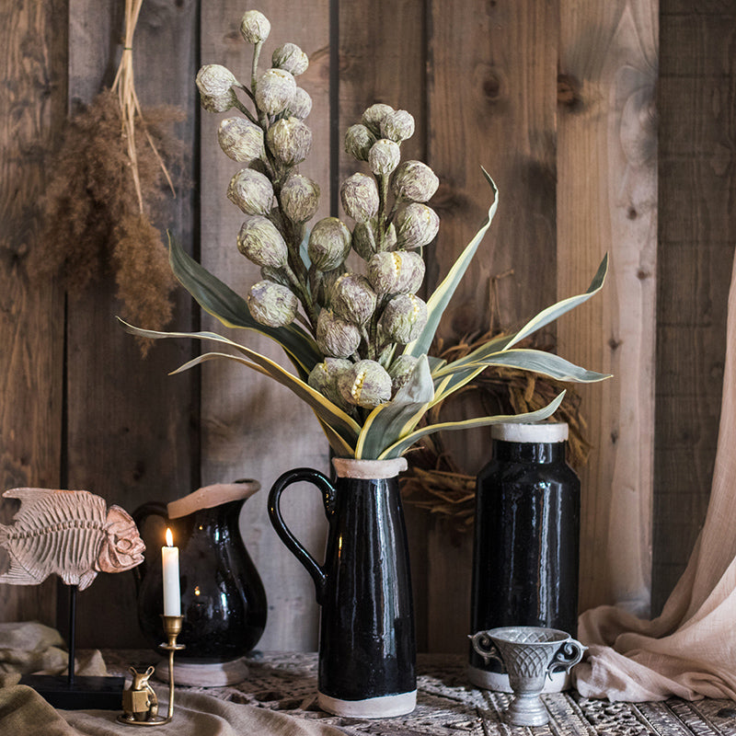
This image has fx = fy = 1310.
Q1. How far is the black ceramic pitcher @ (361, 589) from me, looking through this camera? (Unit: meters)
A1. 1.49 m from the camera.

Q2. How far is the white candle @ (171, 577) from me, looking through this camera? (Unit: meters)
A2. 1.41 m from the camera.

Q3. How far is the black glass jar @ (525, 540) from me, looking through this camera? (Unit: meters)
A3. 1.57 m from the camera.

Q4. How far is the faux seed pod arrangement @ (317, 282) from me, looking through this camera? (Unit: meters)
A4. 1.49 m from the camera.

